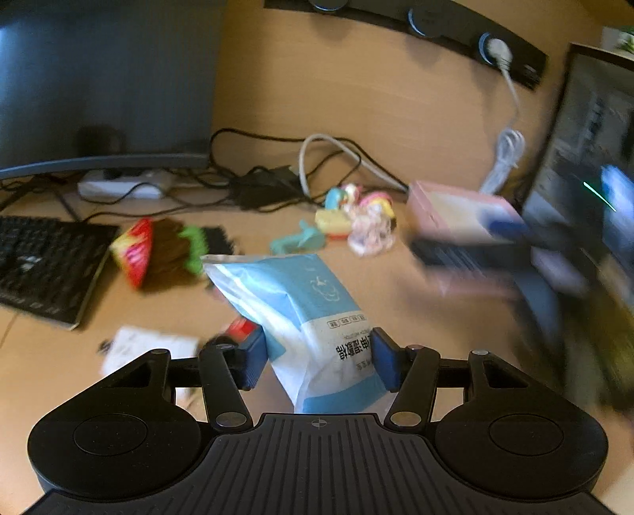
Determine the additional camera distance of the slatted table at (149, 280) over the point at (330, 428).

Not in view.

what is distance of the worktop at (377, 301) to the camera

Approximately 12.4 inches.

